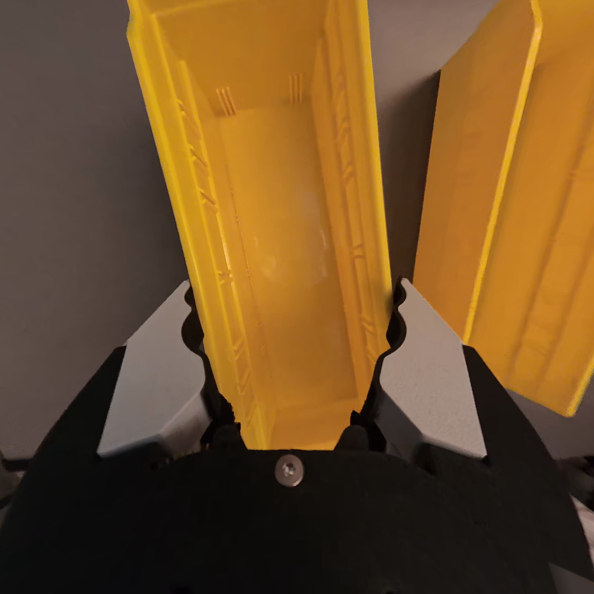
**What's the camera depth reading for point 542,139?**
Approx. 20.2 cm

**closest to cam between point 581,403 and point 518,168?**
Point 518,168

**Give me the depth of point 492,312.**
Approx. 25.8 cm

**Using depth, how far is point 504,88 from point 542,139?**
Approx. 11.3 cm

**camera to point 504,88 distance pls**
Approx. 13.3 cm

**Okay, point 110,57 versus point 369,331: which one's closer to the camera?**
Point 369,331

